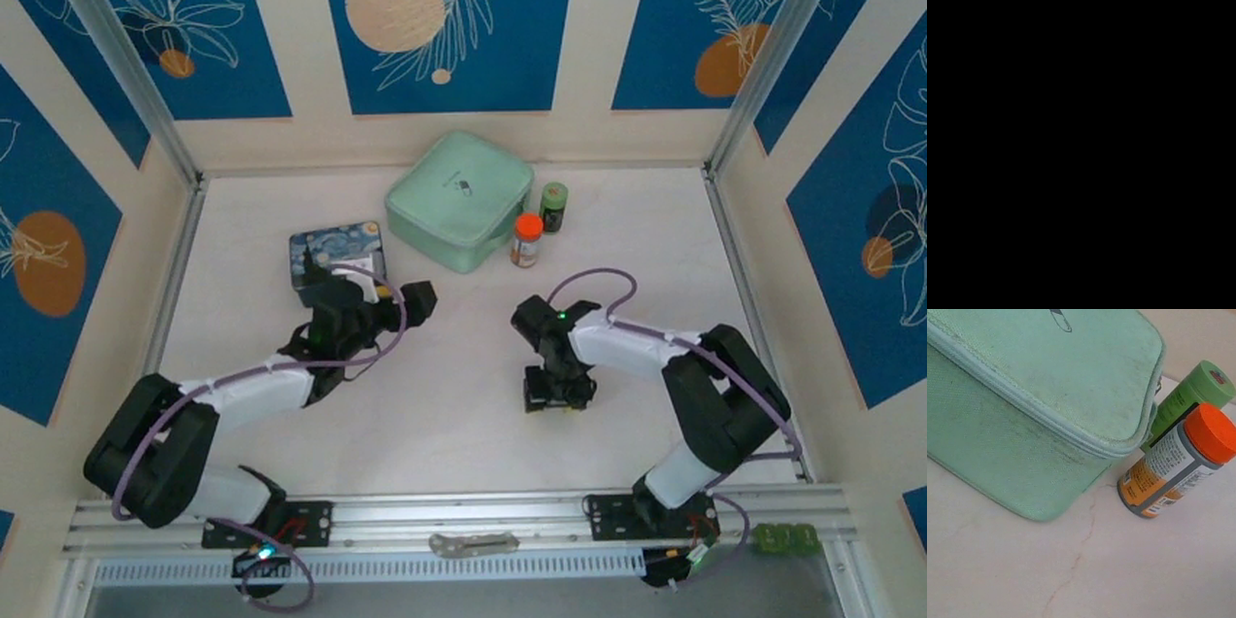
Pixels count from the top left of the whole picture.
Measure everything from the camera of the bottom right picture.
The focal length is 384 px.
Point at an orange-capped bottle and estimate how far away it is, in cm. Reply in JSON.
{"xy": [1178, 464], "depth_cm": 31.8}
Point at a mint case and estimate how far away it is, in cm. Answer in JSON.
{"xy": [984, 383], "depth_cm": 21.9}
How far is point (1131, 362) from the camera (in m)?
0.326
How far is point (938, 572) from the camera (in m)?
0.229
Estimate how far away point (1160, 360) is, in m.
0.365
